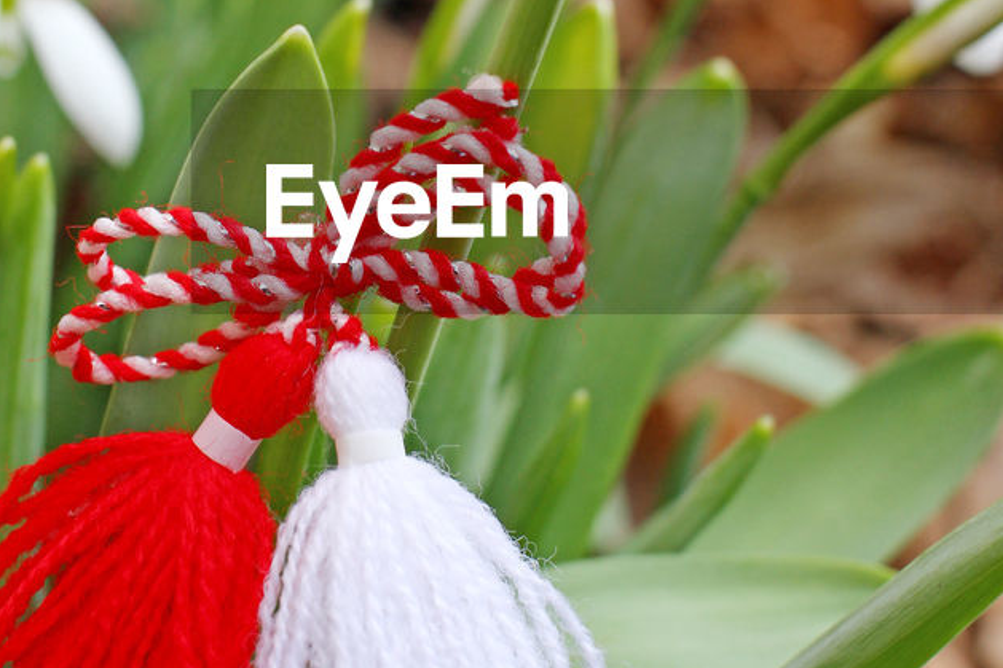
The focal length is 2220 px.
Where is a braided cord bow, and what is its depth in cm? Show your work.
Location: (316, 259)
Endpoints: (55, 332), (565, 180)
Apparent size = √((565 − 55)² + (332 − 180)²) = 532 px
Physical size ≈ 4.0 cm
Depth = focal length × physical size / apparent size = 2220 × 4.0 / 532 = 16.7 cm
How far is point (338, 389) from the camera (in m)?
0.16
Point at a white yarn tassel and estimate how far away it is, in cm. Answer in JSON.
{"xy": [407, 644], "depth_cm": 16.1}
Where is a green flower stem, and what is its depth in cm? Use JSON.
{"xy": [517, 53], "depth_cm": 17.9}
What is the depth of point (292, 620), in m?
0.16
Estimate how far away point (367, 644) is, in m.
0.16
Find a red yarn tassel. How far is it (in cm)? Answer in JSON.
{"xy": [129, 597], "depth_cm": 16.6}
